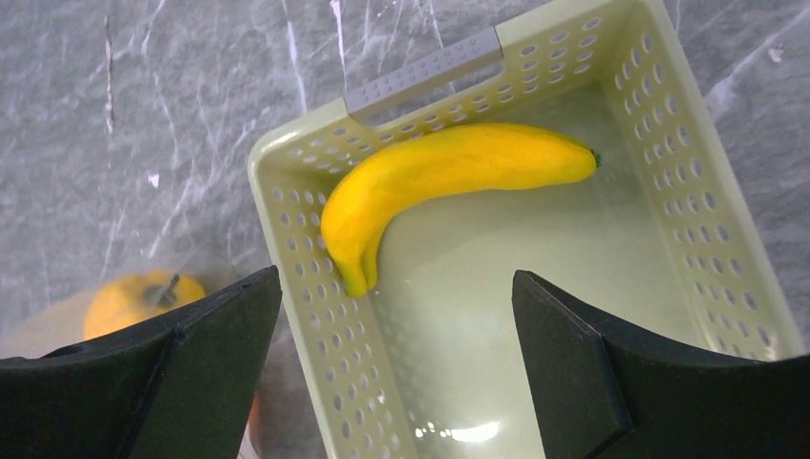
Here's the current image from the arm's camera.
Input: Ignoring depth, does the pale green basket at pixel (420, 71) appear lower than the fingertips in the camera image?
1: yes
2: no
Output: 2
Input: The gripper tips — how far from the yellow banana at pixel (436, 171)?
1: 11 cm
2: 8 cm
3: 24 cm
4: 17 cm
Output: 2
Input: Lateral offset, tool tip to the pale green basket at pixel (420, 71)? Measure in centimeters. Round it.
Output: Right: 1 cm
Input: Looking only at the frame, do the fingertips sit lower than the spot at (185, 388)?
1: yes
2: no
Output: 2
